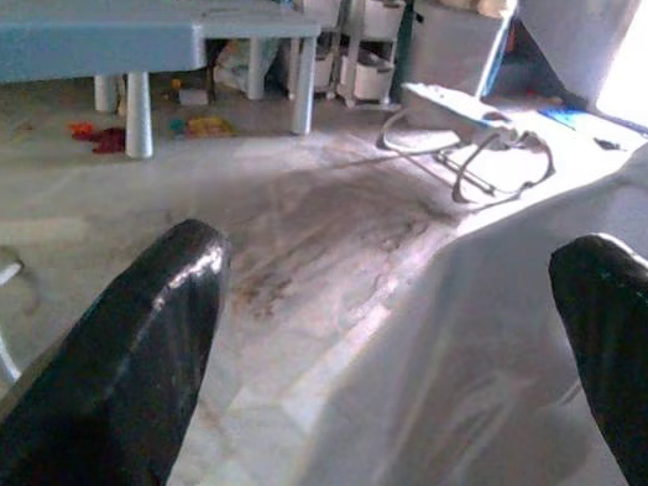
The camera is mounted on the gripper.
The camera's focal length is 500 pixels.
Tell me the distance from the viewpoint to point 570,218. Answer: Close to 28 centimetres.
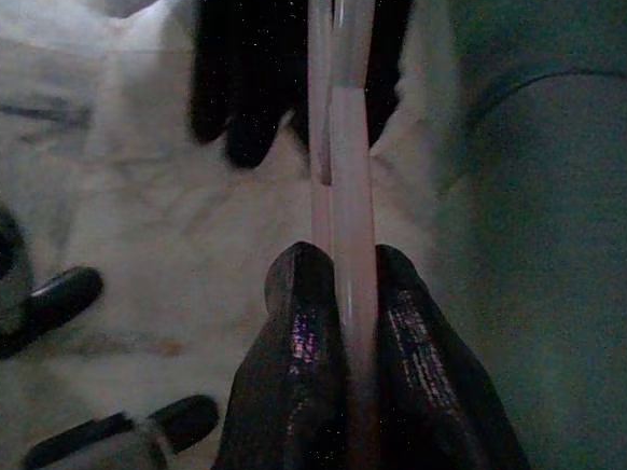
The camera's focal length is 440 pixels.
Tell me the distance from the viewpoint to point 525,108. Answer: Close to 48 centimetres.
